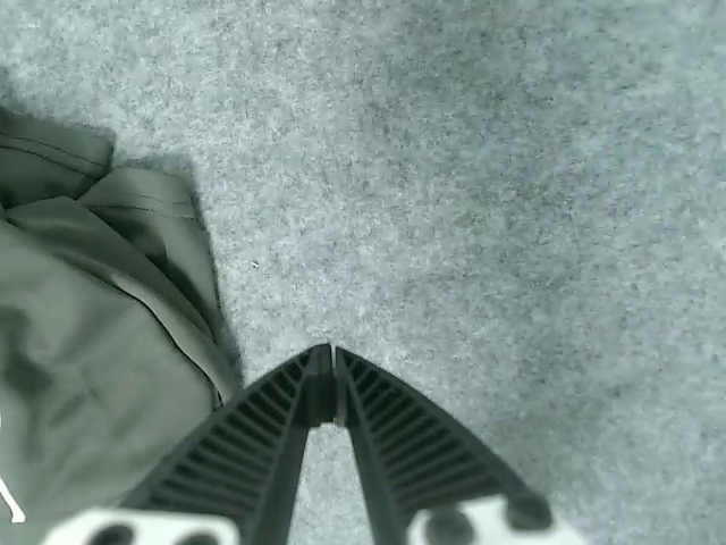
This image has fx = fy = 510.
Prompt: What's the spatial distance between the crumpled olive shirt at <79, 342> and the surface at <59, 244>?
Response: 1.6 inches

Prompt: Using depth, how far is the surface at <136, 93> from the grey tabletop at <511, 170>?
Response: 6.9 inches

Prompt: How much distance separates the camera from the crumpled olive shirt at <79, 342>?
Response: 8.4 inches

Prompt: Can you tell how far the surface at <136, 93> is from the camera?
Response: 9.3 inches

Prompt: How far does the surface at <391, 194> sit from the surface at <455, 207>?
Response: 1.2 inches

Prompt: i need the depth for the grey tabletop at <511, 170>
Response: 9.2 inches

